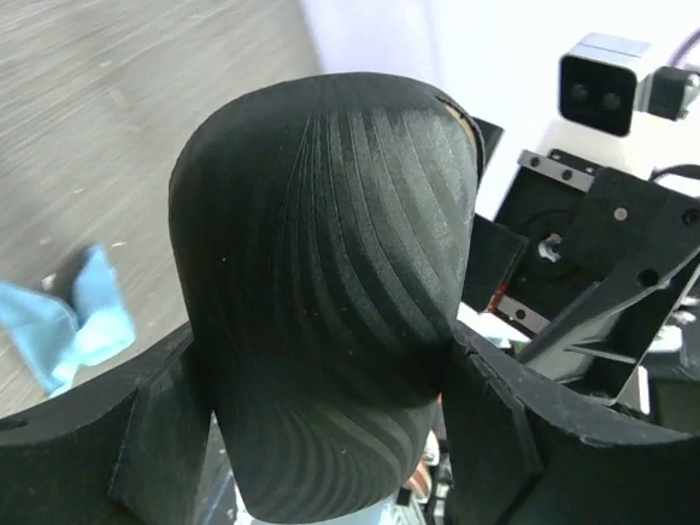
The spot at pixel (99, 338) or the spot at pixel (341, 476): which one is nearer the camera?
the spot at pixel (341, 476)
For this image, determine the depth of the spot at pixel (181, 212). [millimeters]
91 millimeters
Of the spot at pixel (604, 22) and the spot at pixel (246, 434), which lies nearer to the camera?
the spot at pixel (246, 434)
